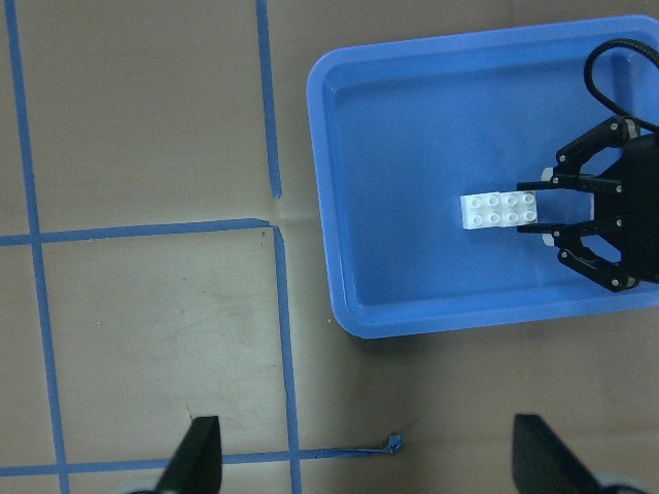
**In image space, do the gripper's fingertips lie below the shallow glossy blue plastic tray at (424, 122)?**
Yes.

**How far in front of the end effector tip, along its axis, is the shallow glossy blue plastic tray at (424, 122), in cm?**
About 31.8 cm, forward only.

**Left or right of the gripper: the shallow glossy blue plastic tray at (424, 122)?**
That's right.

